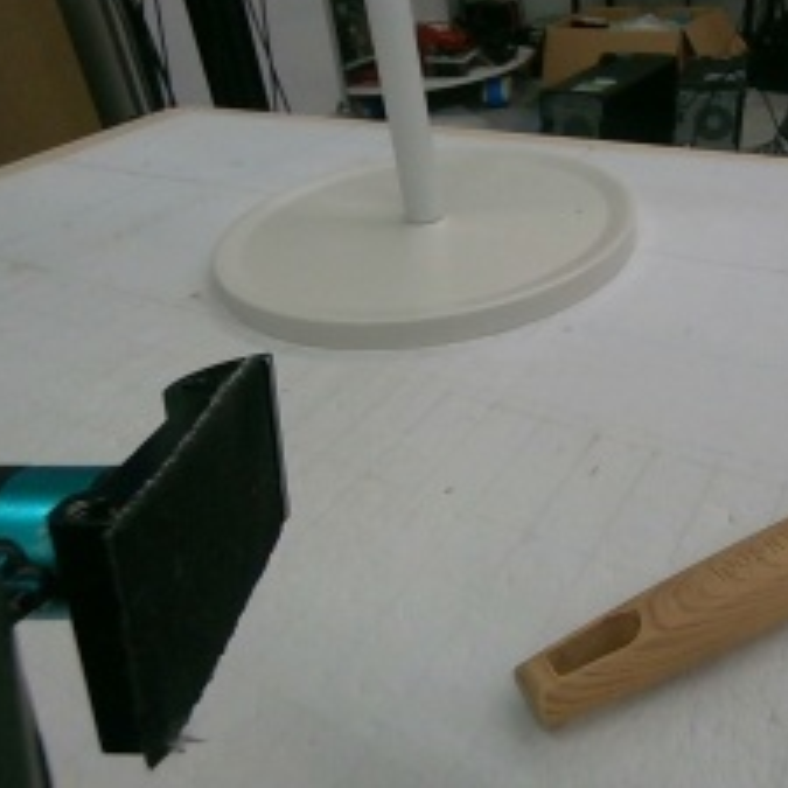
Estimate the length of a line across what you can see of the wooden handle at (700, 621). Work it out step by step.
True size ~ 1.8 cm
Edge pixels: (678, 576), (717, 654)
Size in the image = sqrt((717 - 678)**2 + (654 - 576)**2) = 87 px
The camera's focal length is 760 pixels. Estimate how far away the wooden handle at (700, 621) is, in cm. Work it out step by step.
Depth = focal length * true size / size in the image = 760 * 1.8 / 87 = 15.7 cm
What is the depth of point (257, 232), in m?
0.390
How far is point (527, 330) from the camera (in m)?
0.306
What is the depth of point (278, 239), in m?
0.378
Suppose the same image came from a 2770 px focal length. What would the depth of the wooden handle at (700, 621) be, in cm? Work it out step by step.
Depth = focal length * true size / size in the image = 2770 * 1.8 / 87 = 57.3 cm
